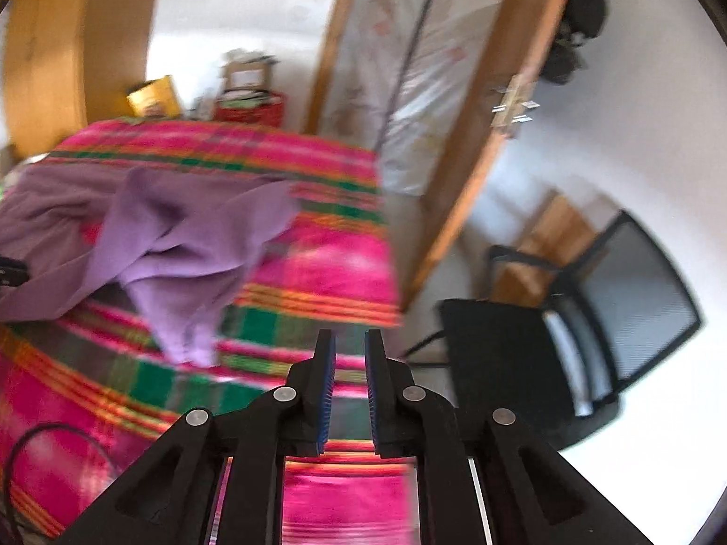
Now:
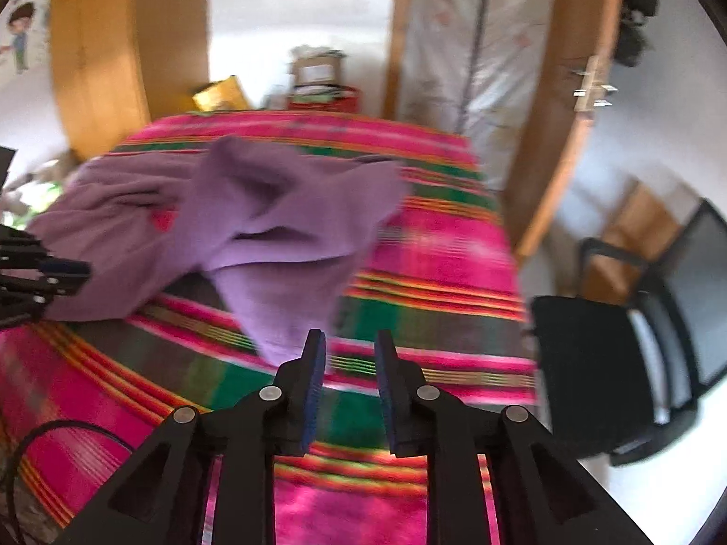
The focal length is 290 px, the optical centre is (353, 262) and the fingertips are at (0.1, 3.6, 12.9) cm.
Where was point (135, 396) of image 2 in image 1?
[75, 391]
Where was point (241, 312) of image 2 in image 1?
[149, 318]
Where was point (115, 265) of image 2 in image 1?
[50, 274]
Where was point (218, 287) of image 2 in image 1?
[132, 296]
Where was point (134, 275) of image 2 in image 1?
[65, 284]
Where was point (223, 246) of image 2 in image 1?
[137, 261]
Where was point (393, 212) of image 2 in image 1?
[282, 230]
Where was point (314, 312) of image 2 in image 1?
[208, 316]
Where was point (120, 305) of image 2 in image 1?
[53, 308]
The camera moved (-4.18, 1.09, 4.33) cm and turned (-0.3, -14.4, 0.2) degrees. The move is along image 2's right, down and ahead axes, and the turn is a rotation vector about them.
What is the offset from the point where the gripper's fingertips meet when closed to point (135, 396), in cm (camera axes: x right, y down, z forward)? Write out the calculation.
Match in image 1: (75, 391)
Lens distortion: too large to triangulate
Depth by eye ≈ 14.4 cm
Right of the camera ≈ -15.4 cm
Down from the camera ≈ 9.5 cm
From the fingertips = (right, down, depth) - fingertips = (-15.4, 9.5, 14.4) - (0.1, 3.6, 12.9) = (-15.5, 5.9, 1.5) cm
Between the fingers? no
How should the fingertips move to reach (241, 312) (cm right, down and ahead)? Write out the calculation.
Match in image 1: (149, 318)
Lens distortion: too large to triangulate
Depth by eye ≈ 19.9 cm
Right of the camera ≈ -8.3 cm
Down from the camera ≈ 3.7 cm
From the fingertips = (right, down, depth) - fingertips = (-8.3, 3.7, 19.9) - (0.1, 3.6, 12.9) = (-8.4, 0.1, 7.0) cm
Between the fingers? no
